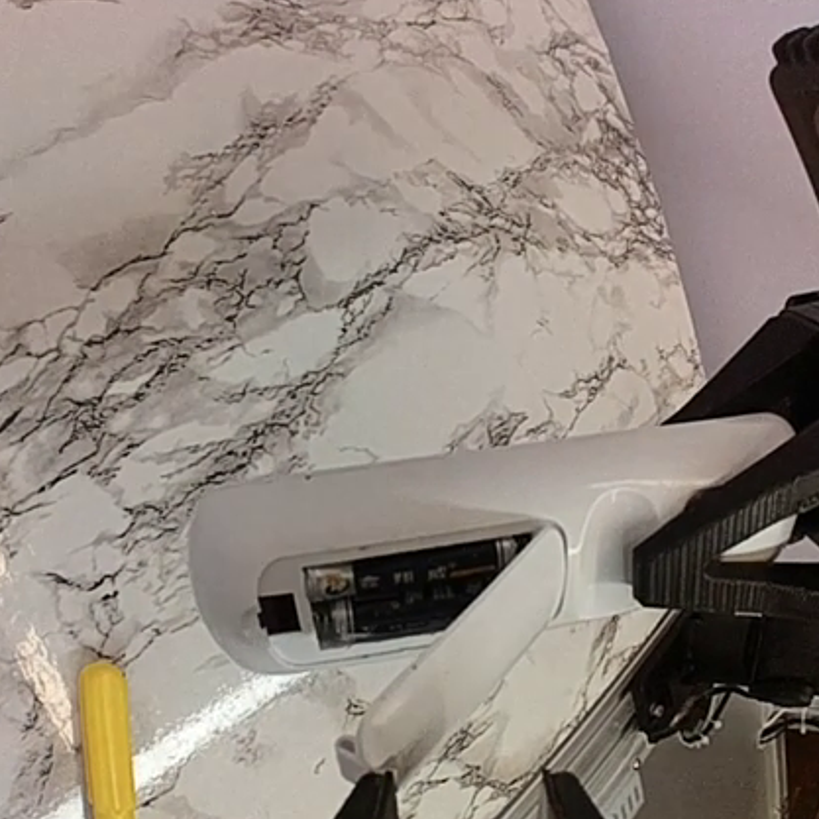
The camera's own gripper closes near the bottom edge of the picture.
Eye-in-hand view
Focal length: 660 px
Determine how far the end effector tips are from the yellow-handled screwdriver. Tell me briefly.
About 175 mm from the yellow-handled screwdriver.
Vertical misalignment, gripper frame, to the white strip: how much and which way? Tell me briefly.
Just 13 mm up.
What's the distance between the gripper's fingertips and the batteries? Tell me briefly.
45 mm in a straight line.
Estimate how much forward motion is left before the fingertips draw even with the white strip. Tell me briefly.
Close to 16 mm.
